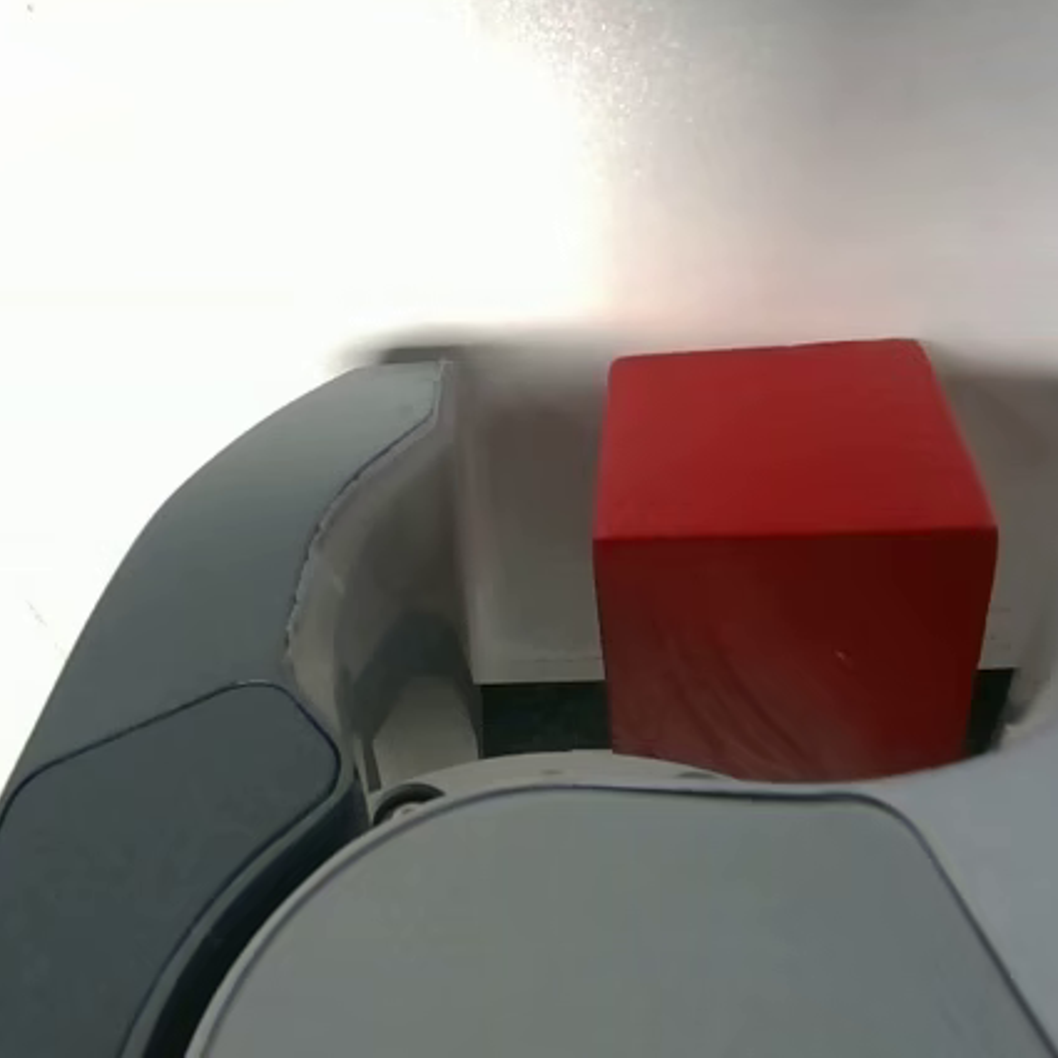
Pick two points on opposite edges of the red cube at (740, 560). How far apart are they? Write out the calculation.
True size ≈ 3.9 cm
Opposite edges: (593, 560), (994, 560)
Size in pixels = 994 - 593 = 401 px
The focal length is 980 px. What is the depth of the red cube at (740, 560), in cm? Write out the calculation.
Distance from the camera = focal length · true size / size in pixels = 980 · 3.9 / 401 = 9.5 cm
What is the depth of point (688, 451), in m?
0.112
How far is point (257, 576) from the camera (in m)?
0.085
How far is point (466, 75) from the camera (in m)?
0.117
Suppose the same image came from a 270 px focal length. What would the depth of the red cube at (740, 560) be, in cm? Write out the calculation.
Distance from the camera = focal length · true size / size in pixels = 270 · 3.9 / 401 = 2.6 cm
